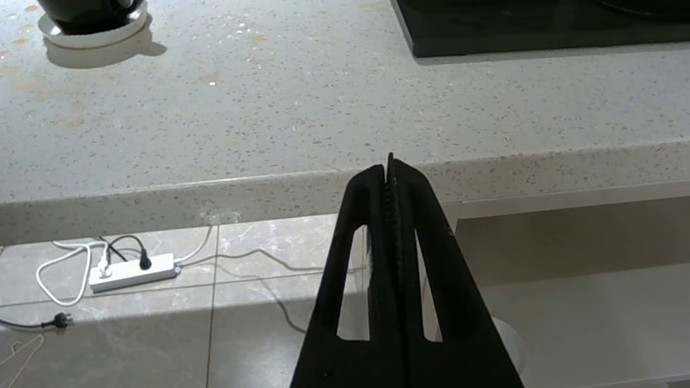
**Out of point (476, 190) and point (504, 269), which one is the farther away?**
point (504, 269)

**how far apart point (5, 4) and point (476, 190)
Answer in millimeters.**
548

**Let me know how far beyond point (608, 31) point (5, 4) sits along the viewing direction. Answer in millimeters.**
126

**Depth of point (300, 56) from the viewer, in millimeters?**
446

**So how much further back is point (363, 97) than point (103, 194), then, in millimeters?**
76

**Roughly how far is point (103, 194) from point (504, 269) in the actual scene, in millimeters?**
568

